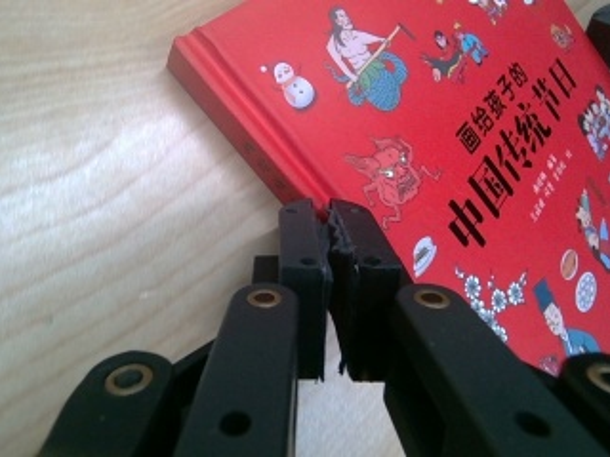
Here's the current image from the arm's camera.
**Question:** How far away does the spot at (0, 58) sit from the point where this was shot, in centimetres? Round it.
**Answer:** about 9 centimeters

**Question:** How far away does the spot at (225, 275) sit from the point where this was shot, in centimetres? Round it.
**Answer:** about 10 centimeters

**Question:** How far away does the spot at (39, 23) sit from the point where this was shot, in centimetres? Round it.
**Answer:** about 9 centimeters

